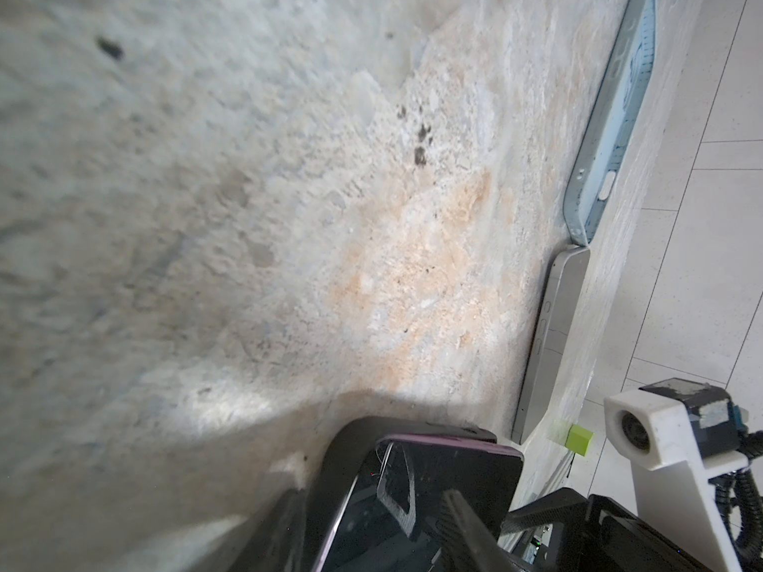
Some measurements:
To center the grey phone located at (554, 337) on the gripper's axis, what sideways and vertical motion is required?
right 14.1 centimetres, then down 4.2 centimetres

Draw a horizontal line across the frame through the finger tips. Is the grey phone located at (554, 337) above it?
yes

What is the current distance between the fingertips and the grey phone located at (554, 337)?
about 21.6 centimetres

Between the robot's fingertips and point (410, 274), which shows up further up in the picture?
point (410, 274)

